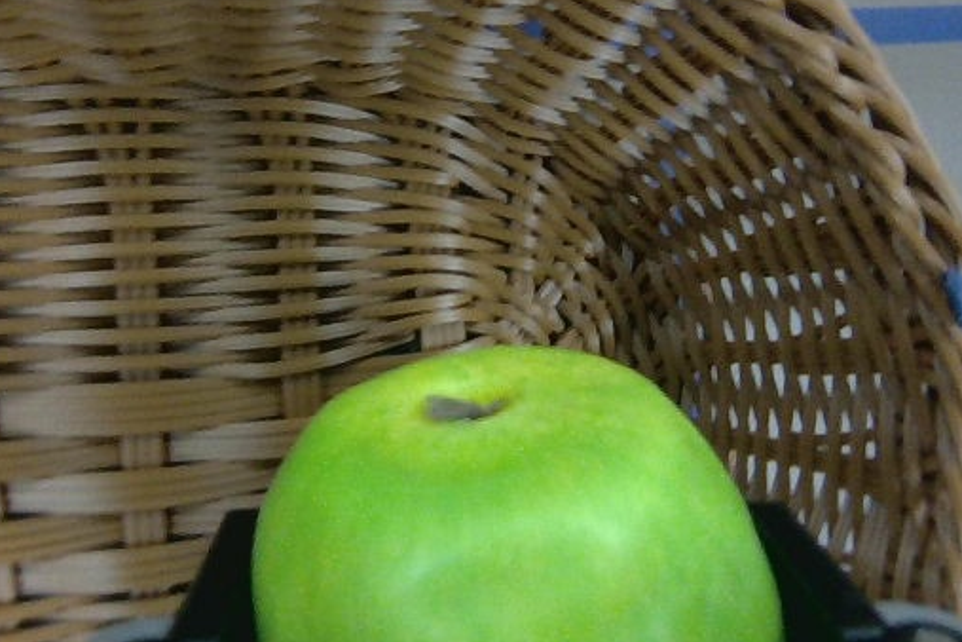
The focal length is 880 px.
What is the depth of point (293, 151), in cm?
19.2
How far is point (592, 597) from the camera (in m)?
0.117
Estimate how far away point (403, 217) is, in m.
0.198
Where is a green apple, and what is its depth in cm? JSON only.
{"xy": [501, 508], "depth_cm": 12.3}
